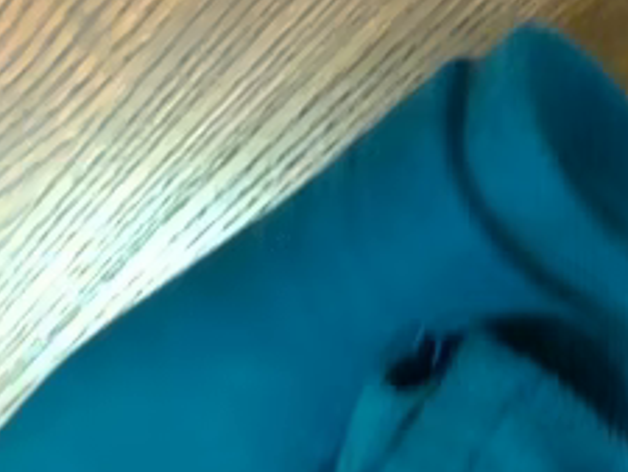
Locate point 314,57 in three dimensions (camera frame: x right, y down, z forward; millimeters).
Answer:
(0, -31, 156)

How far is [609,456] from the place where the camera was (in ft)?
0.43

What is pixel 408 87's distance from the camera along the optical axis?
14.8 centimetres

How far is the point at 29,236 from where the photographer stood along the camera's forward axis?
204 millimetres

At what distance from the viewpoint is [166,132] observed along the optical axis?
0.18m

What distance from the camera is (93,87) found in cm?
18.4

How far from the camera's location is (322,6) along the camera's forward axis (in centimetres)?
15.3

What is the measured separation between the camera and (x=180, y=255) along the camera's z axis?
7.21 inches

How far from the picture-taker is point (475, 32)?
14.0cm

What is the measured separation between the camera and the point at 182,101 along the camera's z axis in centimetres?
17.4
